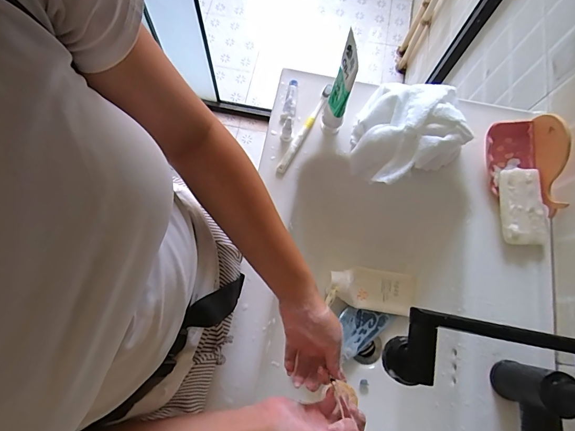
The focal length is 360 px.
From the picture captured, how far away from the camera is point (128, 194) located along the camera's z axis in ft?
0.686

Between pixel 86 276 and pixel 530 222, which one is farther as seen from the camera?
pixel 530 222

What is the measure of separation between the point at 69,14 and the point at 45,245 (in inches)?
4.74

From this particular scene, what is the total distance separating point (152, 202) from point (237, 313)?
0.339 m

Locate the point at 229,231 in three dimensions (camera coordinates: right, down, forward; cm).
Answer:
(-6.9, 1.9, 41.7)

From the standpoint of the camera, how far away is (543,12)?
70.9cm

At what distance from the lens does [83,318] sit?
19.8 centimetres

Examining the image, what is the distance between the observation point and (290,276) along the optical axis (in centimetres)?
41.9

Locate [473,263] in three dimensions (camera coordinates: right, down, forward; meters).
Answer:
(0.308, 0.079, 0.609)

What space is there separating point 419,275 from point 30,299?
60.5cm

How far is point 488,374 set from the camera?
52.2 cm

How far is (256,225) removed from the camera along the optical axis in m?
0.401

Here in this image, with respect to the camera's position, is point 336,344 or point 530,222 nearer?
point 336,344

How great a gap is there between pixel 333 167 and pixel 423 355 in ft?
1.113

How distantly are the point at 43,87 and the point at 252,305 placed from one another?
16.73 inches

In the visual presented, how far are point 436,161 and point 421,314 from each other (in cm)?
31.3

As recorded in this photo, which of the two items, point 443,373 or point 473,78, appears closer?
point 443,373

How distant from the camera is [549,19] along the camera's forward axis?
2.214 feet

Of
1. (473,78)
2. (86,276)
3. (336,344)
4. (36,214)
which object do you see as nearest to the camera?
(36,214)

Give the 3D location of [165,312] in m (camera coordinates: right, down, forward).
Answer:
(-0.106, 0.085, 0.309)

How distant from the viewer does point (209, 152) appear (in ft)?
1.178

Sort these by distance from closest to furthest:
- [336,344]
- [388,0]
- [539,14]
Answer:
[336,344] < [539,14] < [388,0]

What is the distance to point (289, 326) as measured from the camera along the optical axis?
459 mm
